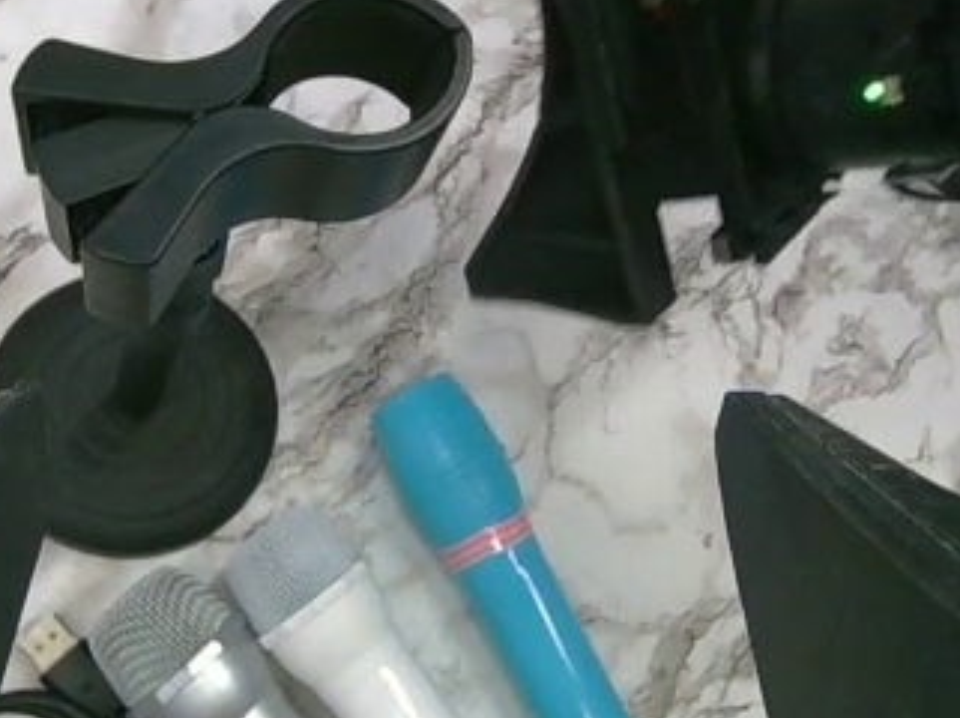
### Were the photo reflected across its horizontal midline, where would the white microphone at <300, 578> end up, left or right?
Left

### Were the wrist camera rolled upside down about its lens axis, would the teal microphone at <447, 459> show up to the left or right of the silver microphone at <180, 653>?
Left

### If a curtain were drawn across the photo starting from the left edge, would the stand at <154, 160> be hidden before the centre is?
Yes

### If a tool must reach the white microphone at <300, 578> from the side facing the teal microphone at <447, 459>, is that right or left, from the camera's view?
Right

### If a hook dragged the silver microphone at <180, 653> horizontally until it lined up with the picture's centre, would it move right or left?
Right

